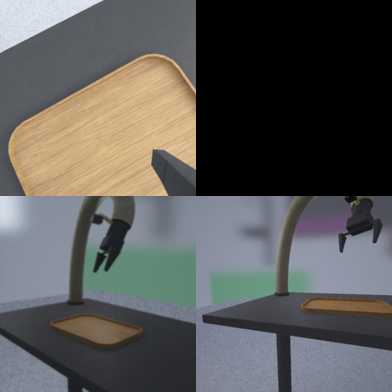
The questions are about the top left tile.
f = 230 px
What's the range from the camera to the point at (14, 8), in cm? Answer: Roughly 145.3 centimetres from the viewpoint.
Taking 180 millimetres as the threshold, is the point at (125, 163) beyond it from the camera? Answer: Yes
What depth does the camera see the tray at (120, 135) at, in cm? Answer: Its depth is about 36.6 centimetres.
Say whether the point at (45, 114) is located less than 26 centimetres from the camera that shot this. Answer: No
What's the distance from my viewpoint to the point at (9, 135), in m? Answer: Around 0.373 metres.
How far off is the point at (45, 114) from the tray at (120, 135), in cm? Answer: Looks like 12.9 centimetres.
